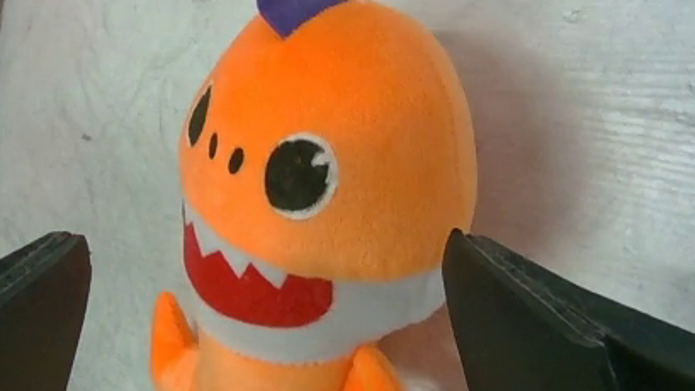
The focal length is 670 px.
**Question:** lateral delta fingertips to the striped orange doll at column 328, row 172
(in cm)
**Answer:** 2.0 cm to the right

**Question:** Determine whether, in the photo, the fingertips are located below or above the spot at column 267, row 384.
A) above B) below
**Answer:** A) above

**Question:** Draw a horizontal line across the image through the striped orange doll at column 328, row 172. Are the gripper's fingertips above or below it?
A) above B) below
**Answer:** B) below

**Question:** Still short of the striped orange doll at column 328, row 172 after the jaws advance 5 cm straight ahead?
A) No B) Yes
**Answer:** A) No

